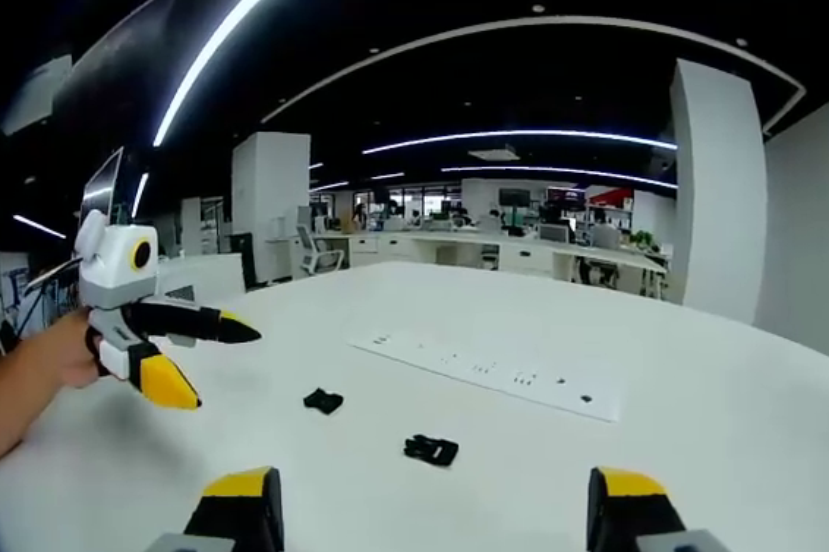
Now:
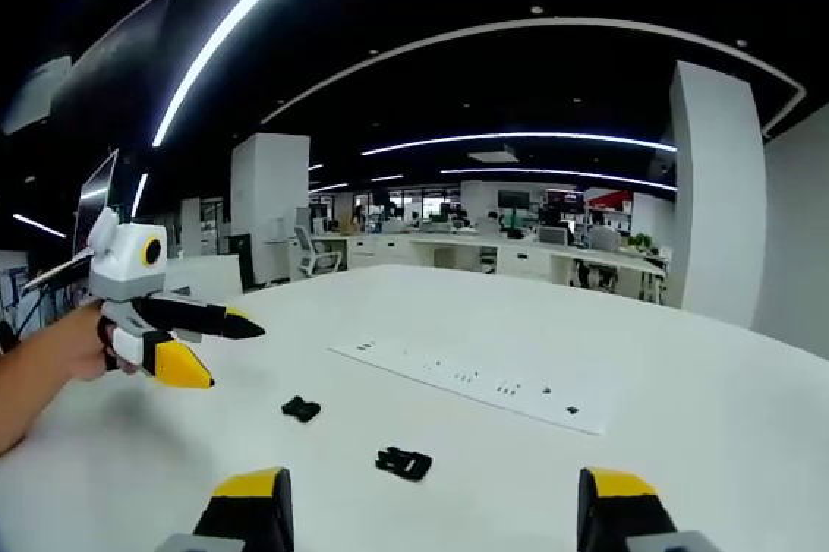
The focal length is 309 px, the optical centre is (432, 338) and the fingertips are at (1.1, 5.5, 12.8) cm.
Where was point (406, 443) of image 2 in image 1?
[432, 431]
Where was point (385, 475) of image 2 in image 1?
[413, 462]
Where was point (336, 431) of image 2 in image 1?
[360, 422]
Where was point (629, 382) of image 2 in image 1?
[636, 374]
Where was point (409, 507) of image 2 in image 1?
[421, 500]
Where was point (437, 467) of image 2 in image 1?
[460, 455]
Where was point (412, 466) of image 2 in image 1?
[439, 453]
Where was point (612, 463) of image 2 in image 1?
[623, 462]
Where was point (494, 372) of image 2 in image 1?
[509, 364]
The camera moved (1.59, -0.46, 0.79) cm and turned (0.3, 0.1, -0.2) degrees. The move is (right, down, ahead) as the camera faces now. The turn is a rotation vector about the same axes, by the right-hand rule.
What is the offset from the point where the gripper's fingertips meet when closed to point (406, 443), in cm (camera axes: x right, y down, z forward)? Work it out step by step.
Same point in image 1: (432, 431)
Lens distortion: small
With the camera's turn undone = (432, 431) rotated by (-0.3, -0.1, 0.2) degrees = (431, 433)
Parallax in x = 431 - 406 = 25 px
Pixels from centre = 431 - 432 = -1 px
Depth = (focal length * move right - pixels from centre * move ahead) / parallax = (309 * 1.59 - (-1) * 0.79) / 25 = (491.31 - (-0.79)) / 25 = 492.1 / 25 = 19.7 cm
Right of the camera: about -1.8 cm
Down from the camera: about 7.0 cm
From the fingertips = (right, down, depth) - fingertips = (-1.8, 7.0, 19.7) - (1.1, 5.5, 12.8) = (-2.9, 1.5, 6.9) cm
Would closing now pinch that exact spot? no
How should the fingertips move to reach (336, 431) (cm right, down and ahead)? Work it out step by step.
Same point in image 1: (360, 422)
Lens distortion: too large to triangulate
Depth by eye: about 20.7 cm
Right of the camera: about -6.9 cm
Down from the camera: about 6.6 cm
From the fingertips = (right, down, depth) - fingertips = (-6.9, 6.6, 20.7) - (1.1, 5.5, 12.8) = (-8.0, 1.1, 7.9) cm
Would closing now pinch that exact spot? no
